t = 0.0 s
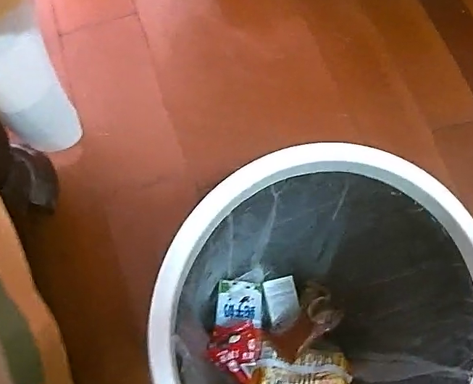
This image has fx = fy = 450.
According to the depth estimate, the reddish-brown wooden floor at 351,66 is 25.4 inches from the camera.
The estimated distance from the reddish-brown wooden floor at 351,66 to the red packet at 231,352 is 18.1 inches.
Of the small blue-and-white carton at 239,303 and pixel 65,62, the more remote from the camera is pixel 65,62.
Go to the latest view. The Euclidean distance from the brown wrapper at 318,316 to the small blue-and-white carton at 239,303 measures 3.4 inches.
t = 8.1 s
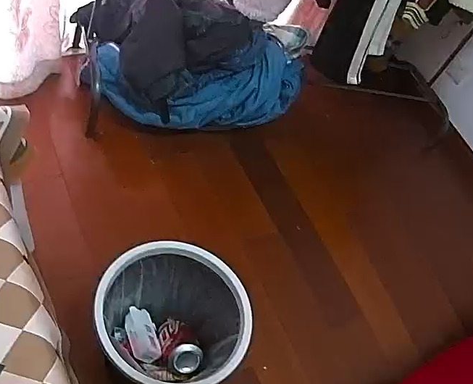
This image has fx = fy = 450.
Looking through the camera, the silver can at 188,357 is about 28.7 inches away.
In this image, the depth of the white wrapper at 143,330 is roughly 30.9 inches.
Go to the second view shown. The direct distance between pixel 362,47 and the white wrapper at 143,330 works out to 35.4 inches.
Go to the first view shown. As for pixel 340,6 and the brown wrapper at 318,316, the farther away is pixel 340,6.
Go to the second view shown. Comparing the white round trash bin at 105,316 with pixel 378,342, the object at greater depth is pixel 378,342.
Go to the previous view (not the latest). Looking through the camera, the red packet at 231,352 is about 15.6 inches away.
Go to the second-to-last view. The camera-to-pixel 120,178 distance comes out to 21.7 inches.
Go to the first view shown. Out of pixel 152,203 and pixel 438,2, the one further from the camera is pixel 438,2.
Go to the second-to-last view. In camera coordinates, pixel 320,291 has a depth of 18.5 inches.
